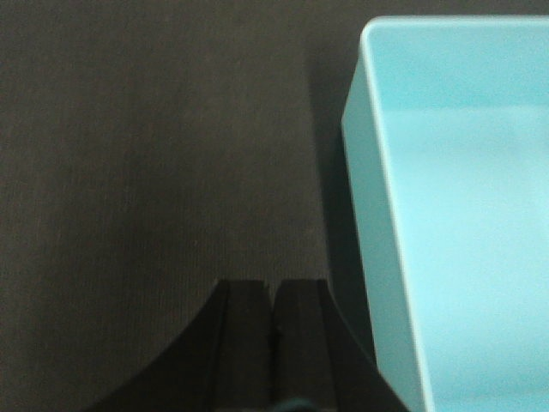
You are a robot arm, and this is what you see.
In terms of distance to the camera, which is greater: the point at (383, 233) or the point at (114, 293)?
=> The point at (114, 293).
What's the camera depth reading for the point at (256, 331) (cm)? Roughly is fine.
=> 9 cm.
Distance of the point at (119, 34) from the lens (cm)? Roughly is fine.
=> 35 cm.
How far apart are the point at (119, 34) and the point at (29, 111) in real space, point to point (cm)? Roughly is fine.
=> 9 cm.
